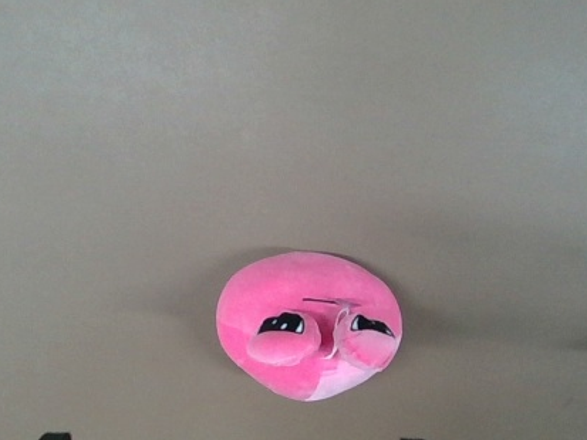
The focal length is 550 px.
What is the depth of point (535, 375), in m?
0.636
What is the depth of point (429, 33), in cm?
55.9
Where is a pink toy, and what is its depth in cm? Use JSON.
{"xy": [309, 322], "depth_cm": 46.4}
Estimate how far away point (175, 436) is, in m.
0.683
